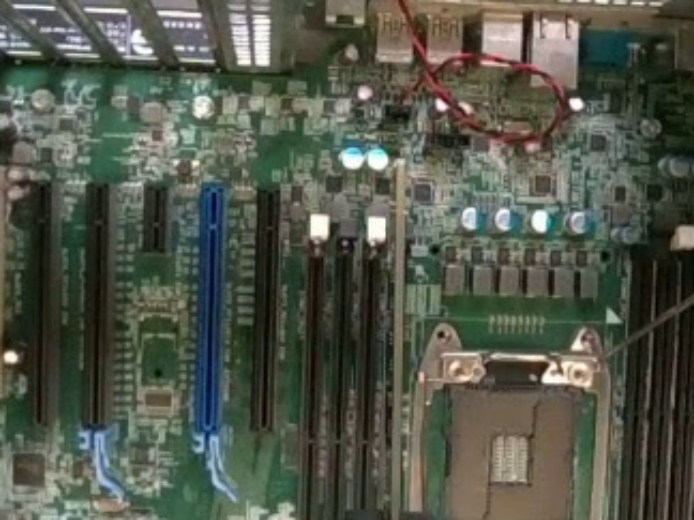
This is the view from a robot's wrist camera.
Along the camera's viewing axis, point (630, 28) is 31.7 centimetres out.
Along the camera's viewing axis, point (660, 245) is 32.8 centimetres out.
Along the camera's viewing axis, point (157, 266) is 31.3 centimetres out.
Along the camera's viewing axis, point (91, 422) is 30.3 centimetres out.
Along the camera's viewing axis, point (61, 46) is 28.6 centimetres out.
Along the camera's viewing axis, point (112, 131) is 31.2 centimetres out.
